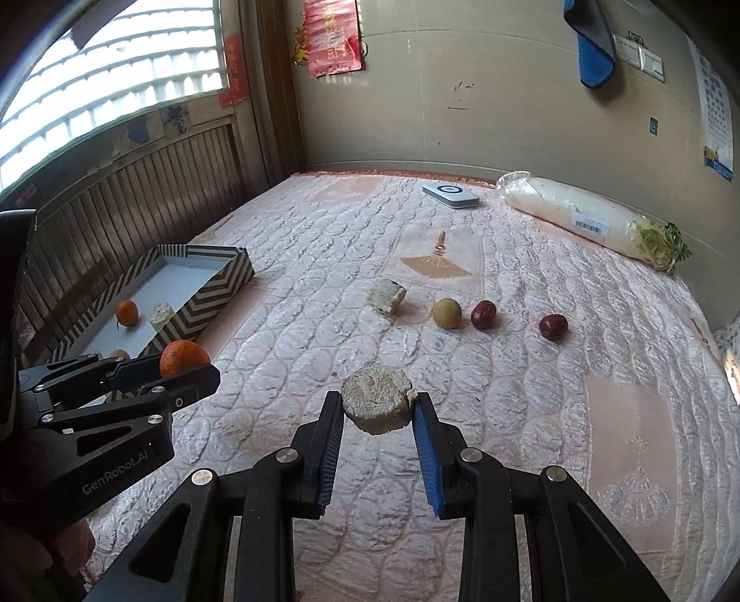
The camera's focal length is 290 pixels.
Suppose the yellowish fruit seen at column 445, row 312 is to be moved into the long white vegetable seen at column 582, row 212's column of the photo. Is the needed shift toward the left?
no
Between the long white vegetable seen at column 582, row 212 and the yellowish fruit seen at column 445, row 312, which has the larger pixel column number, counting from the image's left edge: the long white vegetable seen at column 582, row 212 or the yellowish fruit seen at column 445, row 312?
the long white vegetable
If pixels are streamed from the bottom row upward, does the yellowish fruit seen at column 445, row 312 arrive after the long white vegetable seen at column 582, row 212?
no
